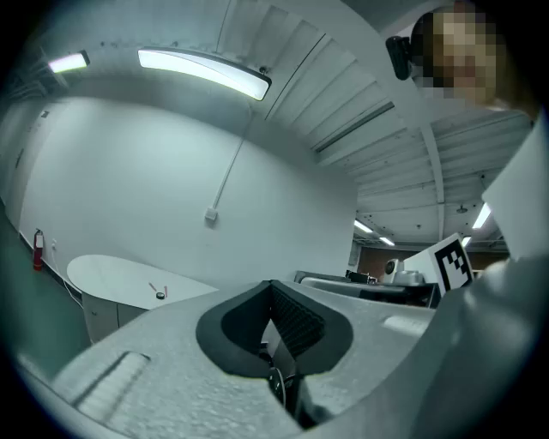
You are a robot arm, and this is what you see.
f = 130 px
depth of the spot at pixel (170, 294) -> Somewhere near 60.8 cm.
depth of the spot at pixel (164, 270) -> Somewhere near 85.8 cm.
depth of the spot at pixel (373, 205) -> Somewhere near 260.2 cm.
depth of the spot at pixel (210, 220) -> Somewhere near 106.9 cm.
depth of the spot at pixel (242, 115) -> Somewhere near 126.2 cm.
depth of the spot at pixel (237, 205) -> Somewhere near 117.9 cm.
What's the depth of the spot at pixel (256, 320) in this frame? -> 7.9 cm.
